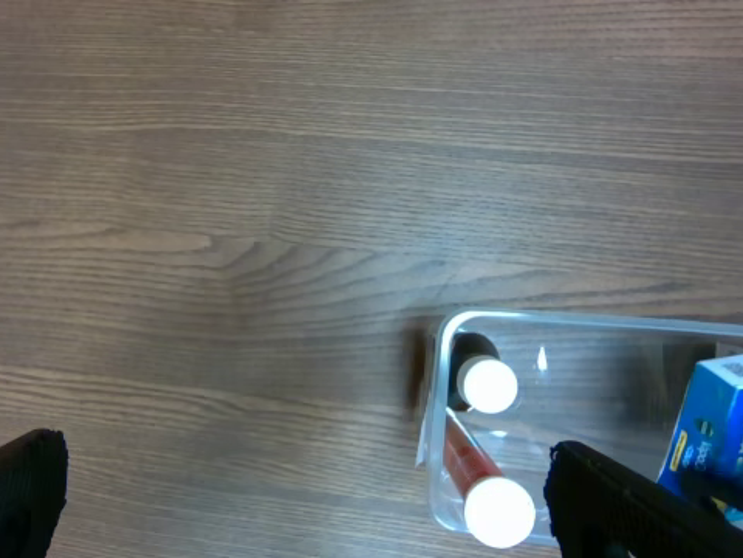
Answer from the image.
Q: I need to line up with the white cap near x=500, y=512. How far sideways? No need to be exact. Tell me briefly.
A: About 0.10 m right, I think.
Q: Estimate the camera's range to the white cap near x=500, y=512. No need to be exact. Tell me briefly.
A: 0.25 m, roughly.
